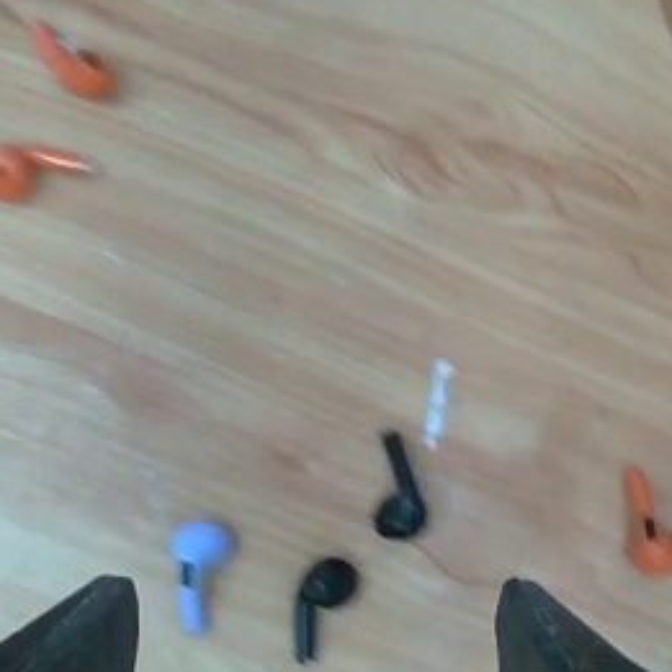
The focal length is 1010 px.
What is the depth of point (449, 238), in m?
0.308
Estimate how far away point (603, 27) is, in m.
0.313
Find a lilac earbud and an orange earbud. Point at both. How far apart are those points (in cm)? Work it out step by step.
Lilac earbud: pixel (202, 544), depth ≈ 28.9 cm
Orange earbud: pixel (83, 70), depth ≈ 29.4 cm
Difference across the image ≈ 14.4 cm
Depth difference = 29.4 - 28.9 = 0.5 cm
Straight-line distance = √(difference across the image² + depth difference²) = √(14.4² + 0.5²) = 14.4 cm
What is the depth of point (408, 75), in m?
0.310
